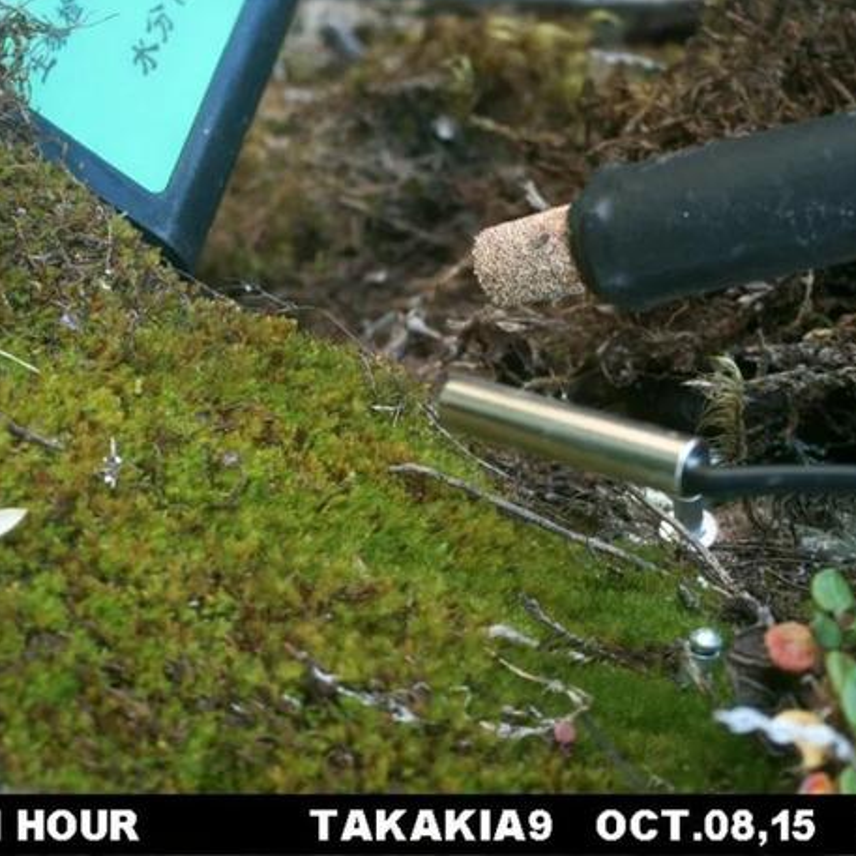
distance from camera to the silver metal tube? Reply in plain English.
Maybe 8.9 in.
Hey, which is nearer the camera, pixel 504,699 or pixel 191,135? Reply in plain English.
The nearer one is pixel 504,699.
please estimate depth for pixel 712,712
Reply in plain English.
It's about 8.5 in away.
Estimate the distance from the camera to pixel 111,697. Reply in plain English.
8.2 in, roughly.
Straight-line distance, the silver metal tube at 570,433 to pixel 504,699? Reply in plain English.
Estimated: 1.1 in.
